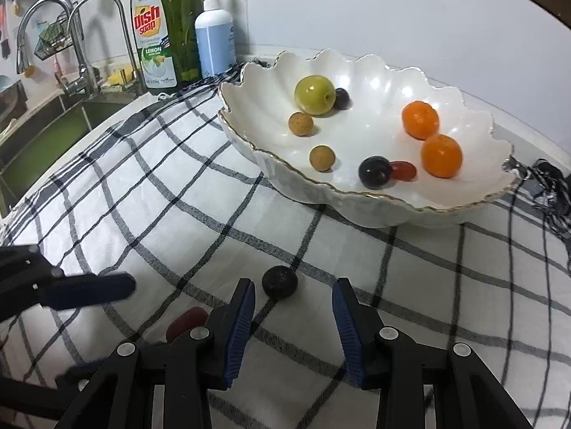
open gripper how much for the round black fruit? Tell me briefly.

About 2.3cm across.

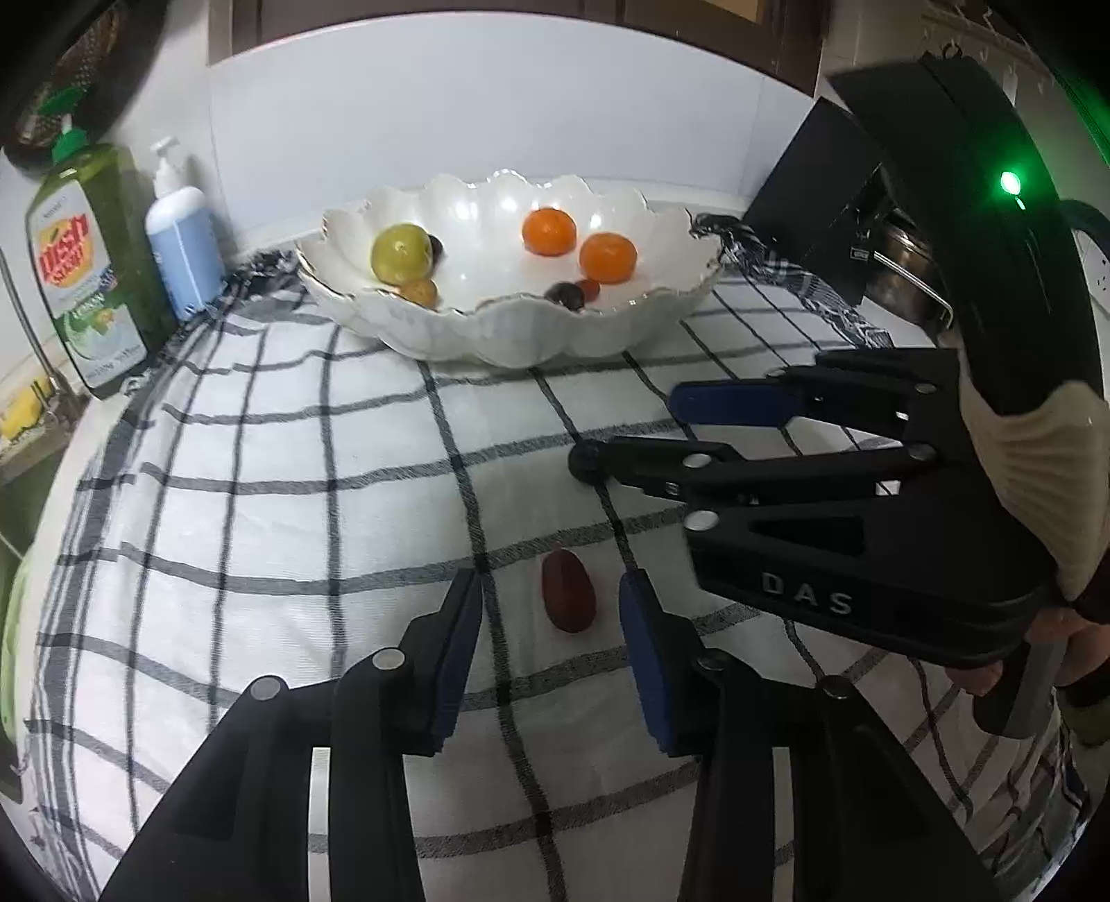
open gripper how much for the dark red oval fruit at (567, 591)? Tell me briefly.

About 1.8cm across.

